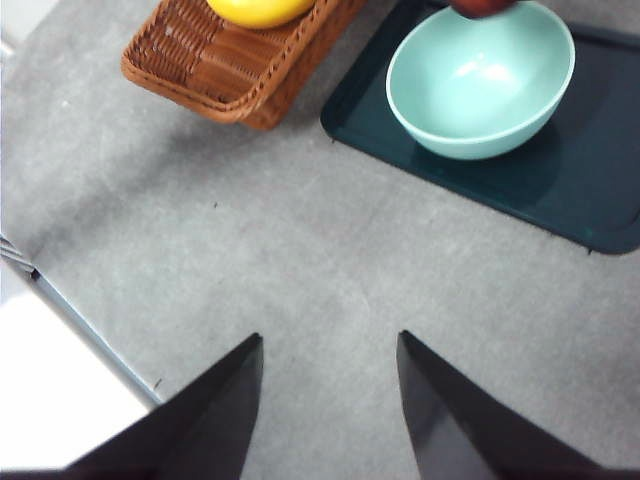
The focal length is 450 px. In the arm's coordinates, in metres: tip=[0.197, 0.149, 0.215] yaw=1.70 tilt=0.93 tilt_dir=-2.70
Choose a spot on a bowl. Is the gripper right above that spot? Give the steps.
Bowl: at (479, 81)
Spot straight below the gripper: (443, 423)
Error right in the image ≈ 0.059 m
Error up in the image ≈ 0.246 m
Image right, in the arm's axes = (cos(yaw), sin(yaw)) = (cos(1.70), sin(1.70)) = (-0.129, 0.992)
Image up, in the arm's axes = (-sin(yaw), cos(yaw)) = (-0.992, -0.129)
Move = error right · image right + error up · image up = 0.059 · (-0.129, 0.992) + 0.246 · (-0.992, -0.129) = (-0.252, 0.027) m
Target = tip + move = (0.197, 0.149) + (-0.252, 0.027) = (-0.055, 0.176) m
Length of the move = √((-0.252)² + 0.027²) = 0.253 m
Lined up (within 0.02 m)? 0.253 ≥ 0.02, so no
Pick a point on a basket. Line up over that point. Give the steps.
Basket: at (231, 70)
Spot straight below the gripper: (443, 423)
Error right in the image ≈ -0.171 m
Error up in the image ≈ 0.340 m
Image right, in the arm's axes = (cos(yaw), sin(yaw)) = (cos(1.70), sin(1.70)) = (-0.129, 0.992)
Image up, in the arm's axes = (-sin(yaw), cos(yaw)) = (-0.992, -0.129)
Move = error right · image right + error up · image up = -0.171 · (-0.129, 0.992) + 0.340 · (-0.992, -0.129) = (-0.315, -0.213) m
Target = tip + move = (0.197, 0.149) + (-0.315, -0.213) = (-0.118, -0.064) m
Length of the move = √((-0.315)² + (-0.213)²) = 0.380 m
Lined up already (within 0.02 m)? 0.380 ≥ 0.02, so no
